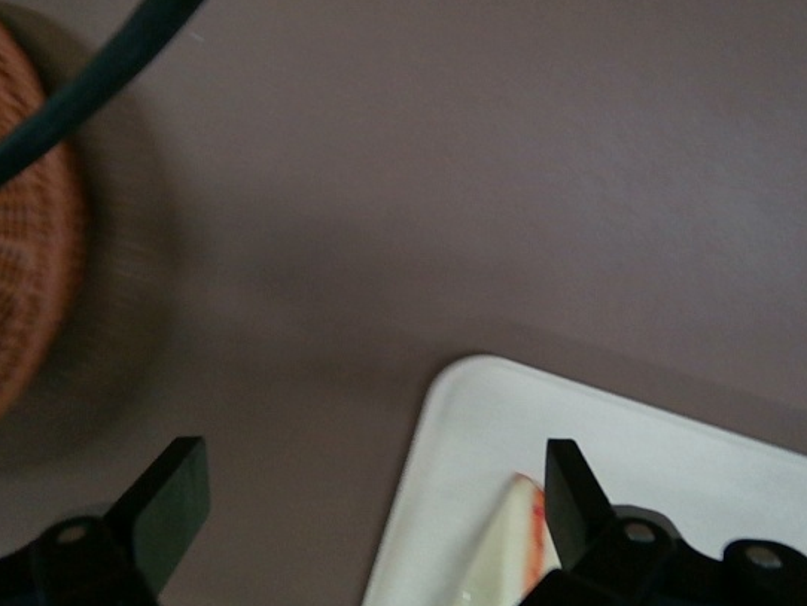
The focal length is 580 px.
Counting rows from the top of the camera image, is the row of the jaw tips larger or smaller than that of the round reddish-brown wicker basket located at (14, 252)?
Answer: larger
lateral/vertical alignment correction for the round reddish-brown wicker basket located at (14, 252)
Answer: 0.230 metres to the left / 0.027 metres up
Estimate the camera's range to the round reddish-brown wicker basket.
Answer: 0.341 metres
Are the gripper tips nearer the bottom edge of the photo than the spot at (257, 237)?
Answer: yes
